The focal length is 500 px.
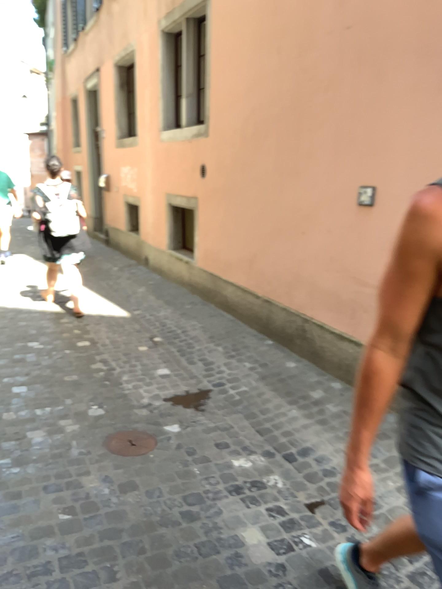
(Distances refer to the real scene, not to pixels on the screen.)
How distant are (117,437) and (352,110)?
252 cm

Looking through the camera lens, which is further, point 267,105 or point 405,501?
point 267,105

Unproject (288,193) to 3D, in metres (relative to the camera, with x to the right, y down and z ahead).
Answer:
(0.53, -0.81, 4.03)

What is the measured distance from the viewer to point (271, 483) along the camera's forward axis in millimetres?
2488

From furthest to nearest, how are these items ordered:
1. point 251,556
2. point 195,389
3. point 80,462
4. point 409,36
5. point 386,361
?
point 195,389
point 409,36
point 80,462
point 251,556
point 386,361

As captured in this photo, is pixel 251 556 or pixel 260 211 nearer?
pixel 251 556

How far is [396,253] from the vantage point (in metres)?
1.05

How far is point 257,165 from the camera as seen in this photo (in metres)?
4.44

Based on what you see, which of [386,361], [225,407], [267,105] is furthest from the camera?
[267,105]

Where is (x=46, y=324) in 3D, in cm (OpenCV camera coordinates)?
(-175, 32, 494)

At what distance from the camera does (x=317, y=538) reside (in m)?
2.13

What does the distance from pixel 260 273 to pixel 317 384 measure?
4.43 feet

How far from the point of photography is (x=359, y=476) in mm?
1169

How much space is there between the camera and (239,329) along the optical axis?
15.5 ft

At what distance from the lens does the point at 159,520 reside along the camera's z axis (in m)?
2.15

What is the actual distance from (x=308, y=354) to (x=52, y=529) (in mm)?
2390

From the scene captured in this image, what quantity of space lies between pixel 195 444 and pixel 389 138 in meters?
2.13

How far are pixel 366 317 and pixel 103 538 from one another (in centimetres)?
211

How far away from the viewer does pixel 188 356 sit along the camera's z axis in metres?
4.16

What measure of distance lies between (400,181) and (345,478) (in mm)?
2214

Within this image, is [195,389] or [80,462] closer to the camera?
[80,462]

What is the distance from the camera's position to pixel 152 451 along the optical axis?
272 cm

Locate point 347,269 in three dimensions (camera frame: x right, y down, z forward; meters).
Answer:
(0.87, -0.16, 3.41)
